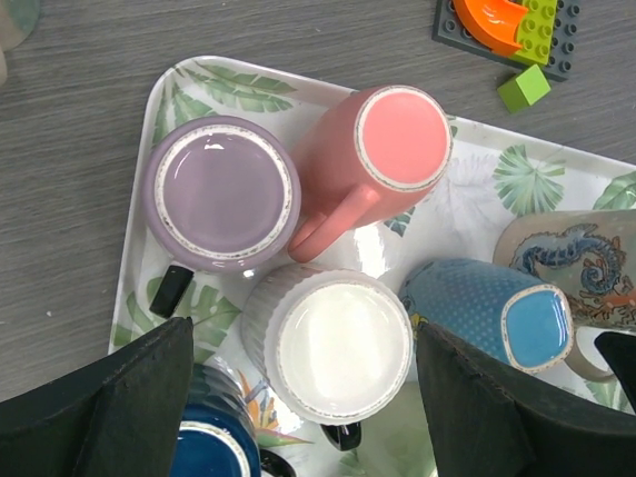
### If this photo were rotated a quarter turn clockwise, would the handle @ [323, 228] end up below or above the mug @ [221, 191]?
Below

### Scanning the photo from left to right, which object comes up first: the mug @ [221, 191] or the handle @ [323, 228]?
The mug

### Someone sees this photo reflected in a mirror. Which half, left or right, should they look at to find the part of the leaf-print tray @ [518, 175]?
Left

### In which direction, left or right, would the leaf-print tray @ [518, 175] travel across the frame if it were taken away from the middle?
Right

